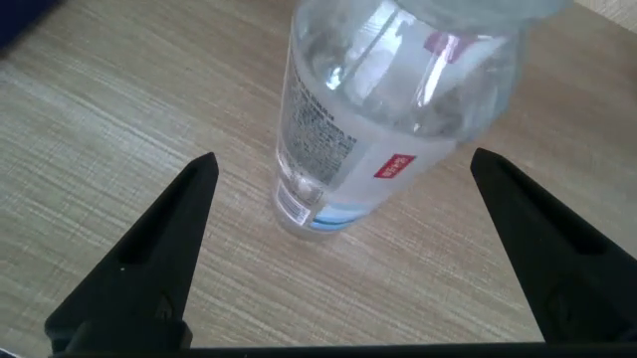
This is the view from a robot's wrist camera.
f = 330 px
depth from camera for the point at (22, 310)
20.2 cm

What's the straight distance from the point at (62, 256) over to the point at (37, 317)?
3.9 cm

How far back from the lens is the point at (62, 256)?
21.1 cm

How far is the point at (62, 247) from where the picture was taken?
21.2 cm

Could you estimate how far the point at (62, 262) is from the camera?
21.1 cm

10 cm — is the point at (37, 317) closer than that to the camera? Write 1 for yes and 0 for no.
0

